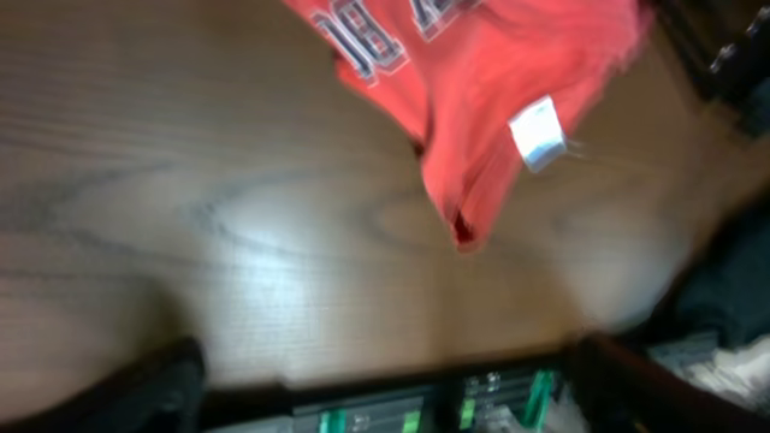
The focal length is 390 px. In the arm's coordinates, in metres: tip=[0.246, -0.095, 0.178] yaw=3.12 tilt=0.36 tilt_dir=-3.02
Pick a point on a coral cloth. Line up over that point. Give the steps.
Coral cloth: pixel (452, 60)
Spot straight below the gripper: (287, 160)
Gap right in the image ≈ 0.100 m
Gap up in the image ≈ 0.063 m
Image right, in the arm's axes = (cos(yaw), sin(yaw)) = (cos(3.12), sin(3.12)) = (-1.000, 0.022)
Image up, in the arm's axes = (-sin(yaw), cos(yaw)) = (-0.022, -1.000)
Move = gap right × image right + gap up × image up = 0.100 × (-1.000, 0.022) + 0.063 × (-0.022, -1.000) = (-0.101, -0.061) m
Goal = tip + move = (0.246, -0.095) + (-0.101, -0.061) = (0.145, -0.156) m
Distance to move = √((-0.101)² + (-0.061)²) = 0.118 m
Lined up to begin with (within 0.02 m)? 0.118 ≥ 0.02, so no
